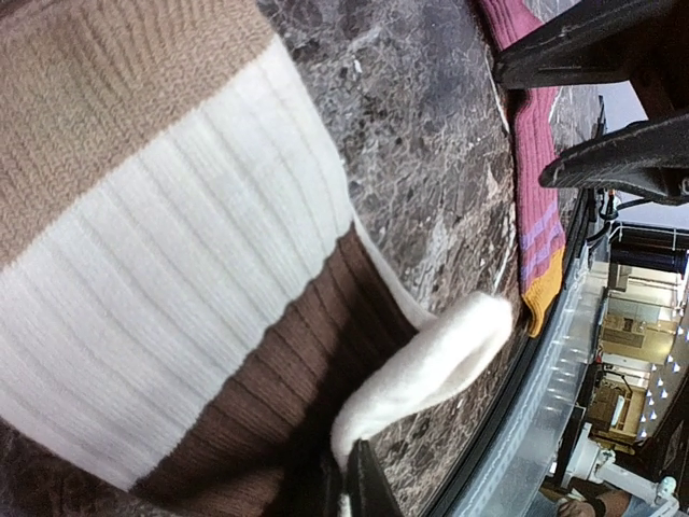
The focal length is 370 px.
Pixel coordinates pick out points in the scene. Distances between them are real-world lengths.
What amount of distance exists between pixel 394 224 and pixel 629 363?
18.273 feet

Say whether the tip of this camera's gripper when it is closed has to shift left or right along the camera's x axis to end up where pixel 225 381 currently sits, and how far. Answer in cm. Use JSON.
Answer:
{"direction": "left", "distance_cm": 2.6}

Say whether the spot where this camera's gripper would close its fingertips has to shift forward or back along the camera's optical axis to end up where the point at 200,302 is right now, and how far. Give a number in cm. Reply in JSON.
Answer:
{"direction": "back", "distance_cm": 2.1}

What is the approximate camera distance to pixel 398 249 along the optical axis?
0.115 metres

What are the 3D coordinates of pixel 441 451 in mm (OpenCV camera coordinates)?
(54, 97, 165)

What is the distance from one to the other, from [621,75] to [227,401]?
174 millimetres

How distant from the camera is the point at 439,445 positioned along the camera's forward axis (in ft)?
0.530

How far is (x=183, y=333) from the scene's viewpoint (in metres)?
0.068

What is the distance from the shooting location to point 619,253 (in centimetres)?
66.0

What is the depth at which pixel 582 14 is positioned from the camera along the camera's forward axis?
76 mm

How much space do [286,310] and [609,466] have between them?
0.974 meters

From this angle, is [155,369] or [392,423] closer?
[155,369]

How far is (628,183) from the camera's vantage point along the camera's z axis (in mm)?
96

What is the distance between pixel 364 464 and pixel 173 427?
42 millimetres

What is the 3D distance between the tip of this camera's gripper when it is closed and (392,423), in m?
0.043

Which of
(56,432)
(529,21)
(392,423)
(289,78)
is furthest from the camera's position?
(529,21)

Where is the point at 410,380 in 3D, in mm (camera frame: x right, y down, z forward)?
(18, 29, 84)

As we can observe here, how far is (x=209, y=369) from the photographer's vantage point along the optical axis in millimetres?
73

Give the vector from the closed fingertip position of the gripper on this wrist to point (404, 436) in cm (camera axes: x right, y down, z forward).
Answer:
(2.5, 1.9, 4.5)

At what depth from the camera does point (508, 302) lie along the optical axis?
0.196m

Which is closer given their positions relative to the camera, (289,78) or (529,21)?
(289,78)

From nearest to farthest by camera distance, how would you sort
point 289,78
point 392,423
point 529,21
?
point 289,78 < point 392,423 < point 529,21

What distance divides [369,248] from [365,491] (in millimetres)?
61

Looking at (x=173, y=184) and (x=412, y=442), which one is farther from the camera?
(x=412, y=442)

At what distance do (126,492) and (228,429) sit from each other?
29mm

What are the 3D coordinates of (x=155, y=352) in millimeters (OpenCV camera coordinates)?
(-35, 18, 65)

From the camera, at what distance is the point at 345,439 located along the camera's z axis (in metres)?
0.082
